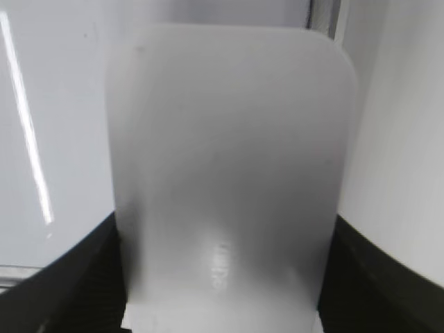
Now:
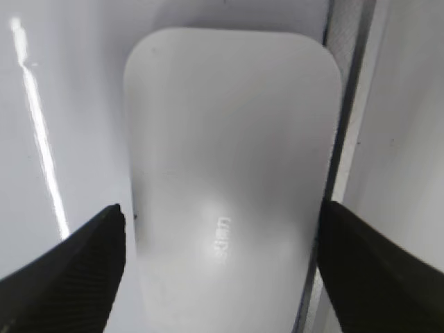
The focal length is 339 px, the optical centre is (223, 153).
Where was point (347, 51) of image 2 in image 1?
out of view
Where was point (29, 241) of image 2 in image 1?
[64, 17]
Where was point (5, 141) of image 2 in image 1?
out of view
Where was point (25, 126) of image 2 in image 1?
out of view
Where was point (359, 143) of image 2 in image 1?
out of view
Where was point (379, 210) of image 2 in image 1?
out of view
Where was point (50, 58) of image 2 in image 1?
out of view
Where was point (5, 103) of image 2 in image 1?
out of view
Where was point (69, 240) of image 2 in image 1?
on the gripper
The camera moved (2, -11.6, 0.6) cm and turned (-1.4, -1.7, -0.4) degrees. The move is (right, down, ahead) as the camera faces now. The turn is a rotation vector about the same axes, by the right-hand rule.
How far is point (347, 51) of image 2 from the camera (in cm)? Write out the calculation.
In image 1: out of view, so can't triangulate
Estimated depth ~ 11.8 cm
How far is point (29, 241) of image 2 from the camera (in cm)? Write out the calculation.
In image 1: (64, 17)
Lens distortion: small
With the camera's turn undone = (64, 17) rotated by (1.4, 1.7, 0.4) degrees = (76, 8)
Parallax in y = 8 - 241 = -233 px
Pixels from centre = 8 - 153 = -145 px
Depth = (focal length * move down - pixels from centre * move ahead) / parallax = (339 * (-11.6) - (-145) * 0.6) / (-233) = (-3932.4 - (-87)) / (-233) = -3845.4 / (-233) = 16.5 cm
